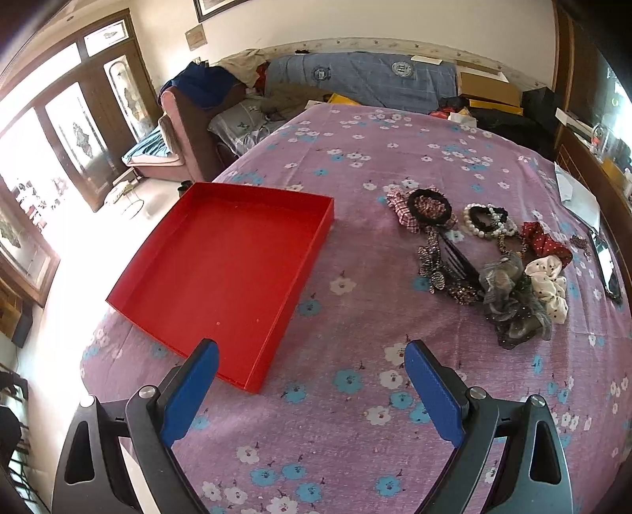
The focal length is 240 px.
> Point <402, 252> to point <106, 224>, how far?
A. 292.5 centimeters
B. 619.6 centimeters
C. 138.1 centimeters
A
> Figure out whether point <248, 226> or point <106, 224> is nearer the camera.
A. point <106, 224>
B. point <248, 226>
B
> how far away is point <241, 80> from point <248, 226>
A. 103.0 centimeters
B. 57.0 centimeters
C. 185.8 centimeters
C
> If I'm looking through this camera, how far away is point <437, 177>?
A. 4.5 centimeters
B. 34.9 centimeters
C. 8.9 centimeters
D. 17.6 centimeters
B
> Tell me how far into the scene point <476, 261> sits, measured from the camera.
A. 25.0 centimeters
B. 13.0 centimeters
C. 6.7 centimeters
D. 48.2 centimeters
A
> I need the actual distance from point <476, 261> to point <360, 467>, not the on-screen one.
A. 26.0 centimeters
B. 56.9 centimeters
A
